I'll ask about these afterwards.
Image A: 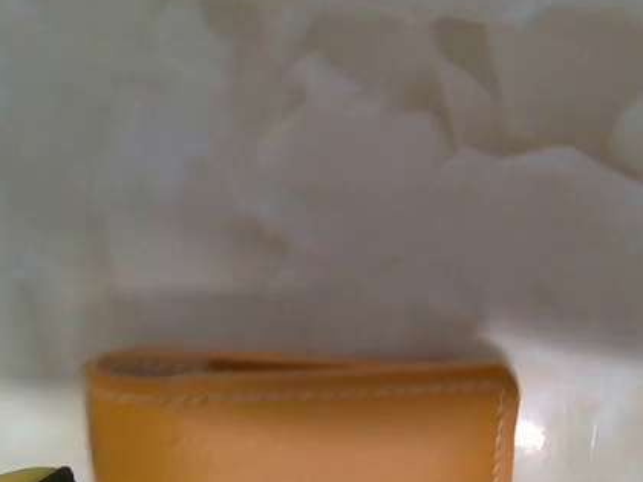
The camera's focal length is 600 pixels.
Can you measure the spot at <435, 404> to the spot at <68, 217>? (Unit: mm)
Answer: 71
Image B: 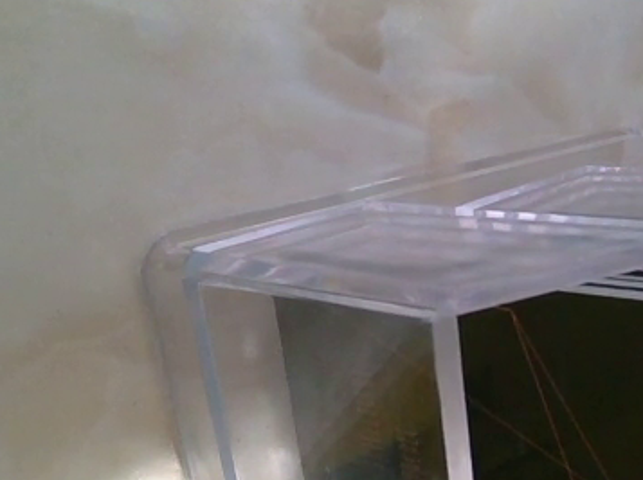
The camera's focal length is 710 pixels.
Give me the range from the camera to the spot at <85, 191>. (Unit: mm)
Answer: 94
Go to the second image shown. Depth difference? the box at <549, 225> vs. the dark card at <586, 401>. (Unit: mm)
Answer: 24
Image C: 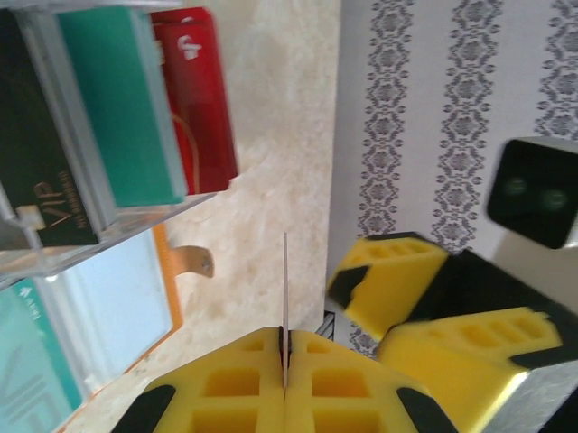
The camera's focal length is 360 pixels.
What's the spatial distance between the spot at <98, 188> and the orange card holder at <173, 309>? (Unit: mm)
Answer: 144
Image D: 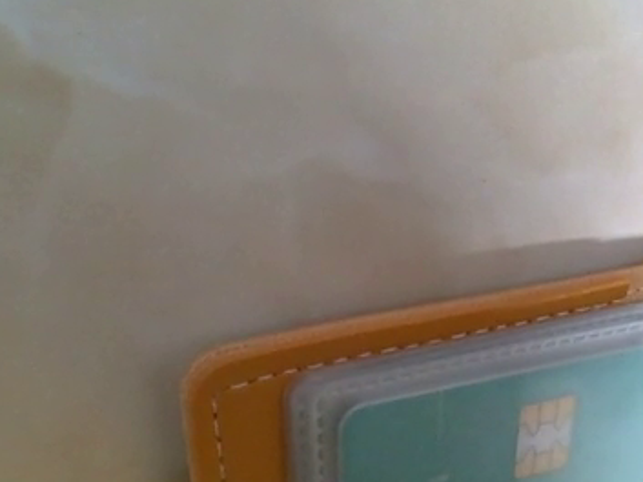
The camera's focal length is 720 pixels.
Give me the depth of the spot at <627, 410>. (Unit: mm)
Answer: 92
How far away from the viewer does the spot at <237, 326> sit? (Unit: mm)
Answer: 81
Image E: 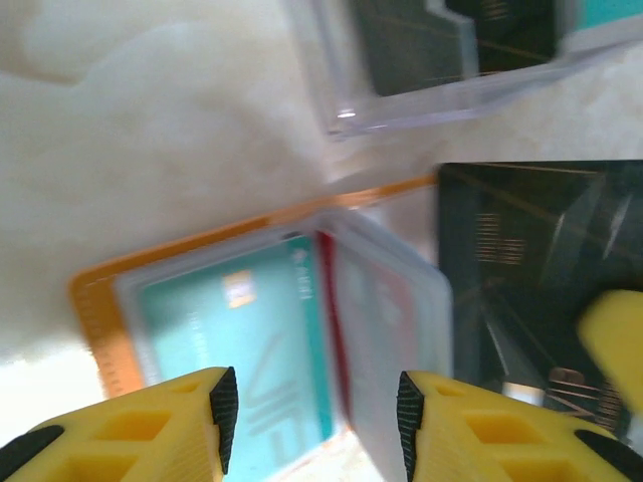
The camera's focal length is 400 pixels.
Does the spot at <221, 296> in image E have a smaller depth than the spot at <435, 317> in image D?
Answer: no
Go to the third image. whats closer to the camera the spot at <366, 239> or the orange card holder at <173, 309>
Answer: spot at <366, 239>
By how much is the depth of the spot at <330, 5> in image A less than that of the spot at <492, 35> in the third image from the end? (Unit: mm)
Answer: 460
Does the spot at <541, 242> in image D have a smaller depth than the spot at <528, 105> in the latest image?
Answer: yes
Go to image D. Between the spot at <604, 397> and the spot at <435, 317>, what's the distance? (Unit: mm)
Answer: 26
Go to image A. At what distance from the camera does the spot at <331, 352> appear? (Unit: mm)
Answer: 113
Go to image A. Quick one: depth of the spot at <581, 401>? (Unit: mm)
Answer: 114
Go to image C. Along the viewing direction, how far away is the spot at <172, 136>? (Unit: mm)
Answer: 171
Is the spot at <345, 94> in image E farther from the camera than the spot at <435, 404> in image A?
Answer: yes
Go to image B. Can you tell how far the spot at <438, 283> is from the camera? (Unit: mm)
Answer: 78
